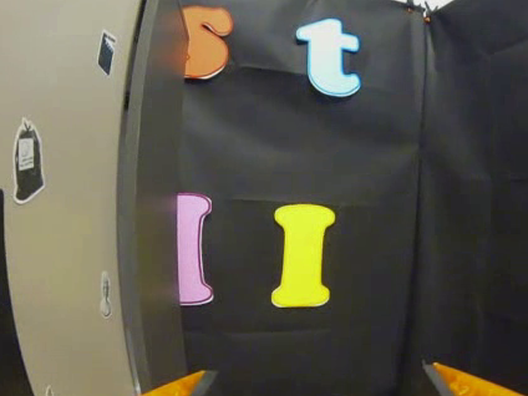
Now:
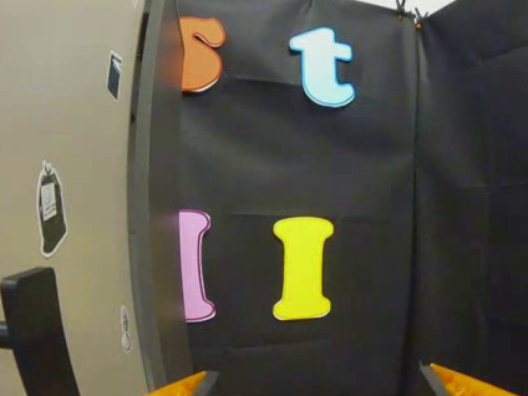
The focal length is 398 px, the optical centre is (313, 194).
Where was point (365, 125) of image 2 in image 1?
[371, 115]
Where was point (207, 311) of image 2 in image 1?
[204, 295]
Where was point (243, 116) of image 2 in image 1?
[248, 103]
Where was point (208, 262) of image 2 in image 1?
[207, 245]
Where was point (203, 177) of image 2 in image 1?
[205, 162]
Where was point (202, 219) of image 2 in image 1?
[202, 203]
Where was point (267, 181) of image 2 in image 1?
[269, 167]
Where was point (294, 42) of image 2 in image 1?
[301, 33]
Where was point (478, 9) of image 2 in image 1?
[486, 2]
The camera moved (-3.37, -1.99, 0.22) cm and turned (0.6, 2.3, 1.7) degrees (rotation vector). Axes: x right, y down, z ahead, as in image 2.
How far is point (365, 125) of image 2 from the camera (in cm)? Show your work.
Same point in image 1: (371, 115)
Lens distortion: too large to triangulate
Depth by eye ~ 97.6 cm
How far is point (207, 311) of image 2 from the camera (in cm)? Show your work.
Same point in image 1: (204, 295)
Lens distortion: too large to triangulate
Depth by eye ~ 84.0 cm
